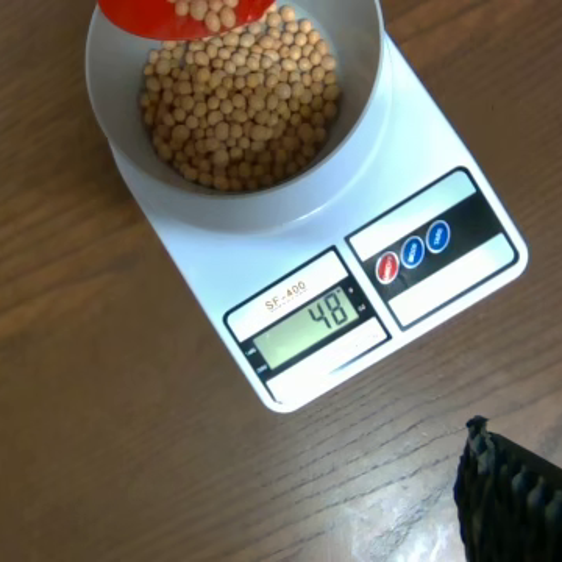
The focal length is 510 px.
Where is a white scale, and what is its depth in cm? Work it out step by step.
Position in the image: (325, 288)
Opposite edges: (190, 288), (452, 130)
Span in the image = √((452 - 190)² + (288 - 130)²) = 306 px
Real span ≈ 15.1 cm
Depth = focal length × real span / span in the image = 510 × 15.1 / 306 = 25.2 cm
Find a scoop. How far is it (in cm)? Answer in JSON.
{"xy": [163, 24], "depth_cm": 18.0}
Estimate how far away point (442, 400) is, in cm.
26.3
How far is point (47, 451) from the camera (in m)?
0.29
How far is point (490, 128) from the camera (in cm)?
26.4
